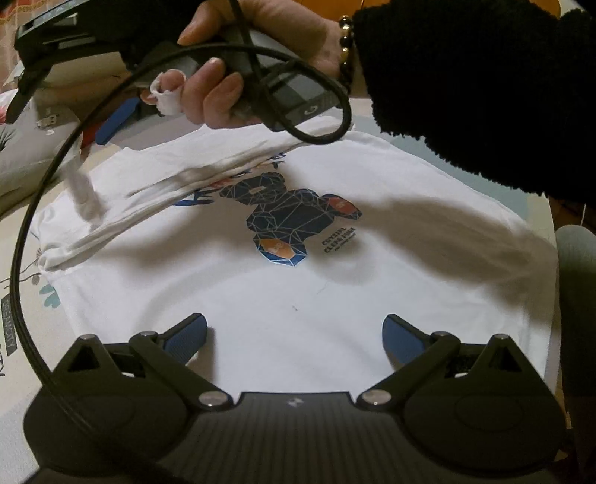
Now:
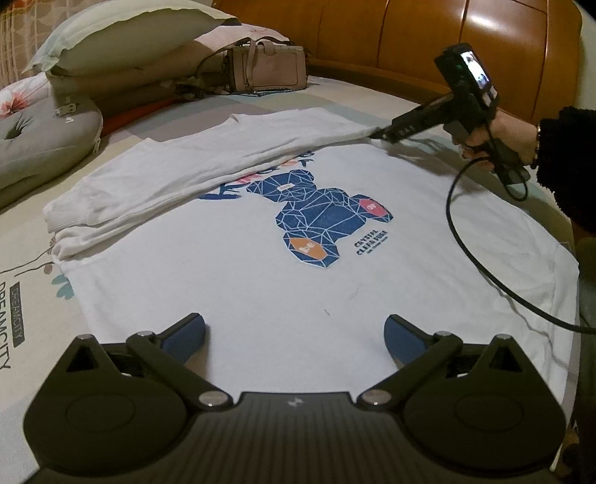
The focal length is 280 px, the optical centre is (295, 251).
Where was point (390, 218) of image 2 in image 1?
[359, 215]
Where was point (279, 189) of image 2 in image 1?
[251, 192]
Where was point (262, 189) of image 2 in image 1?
[234, 193]
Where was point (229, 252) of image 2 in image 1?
[202, 255]
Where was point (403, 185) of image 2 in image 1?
[373, 182]
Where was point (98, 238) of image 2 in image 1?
[81, 248]
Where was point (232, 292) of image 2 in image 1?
[205, 293]
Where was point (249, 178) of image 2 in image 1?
[222, 183]
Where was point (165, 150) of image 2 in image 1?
[141, 158]
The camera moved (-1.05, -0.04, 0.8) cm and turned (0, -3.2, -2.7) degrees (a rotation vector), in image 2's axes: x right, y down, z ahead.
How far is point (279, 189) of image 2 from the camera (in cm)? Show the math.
In image 1: (251, 192)
Lens distortion: small
With the camera's turn undone = (251, 192) rotated by (0, 3.2, 2.7) degrees = (270, 191)
Shift in x = 270 - 279 = -9 px, too small to triangulate
Estimated depth ≈ 25.0 cm
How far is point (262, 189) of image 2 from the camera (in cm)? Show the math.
In image 1: (234, 193)
Lens distortion: small
With the camera's turn undone = (234, 193) rotated by (0, 3.2, 2.7) degrees = (253, 191)
Shift in x = 253 - 262 = -9 px, too small to triangulate
Estimated depth ≈ 24.8 cm
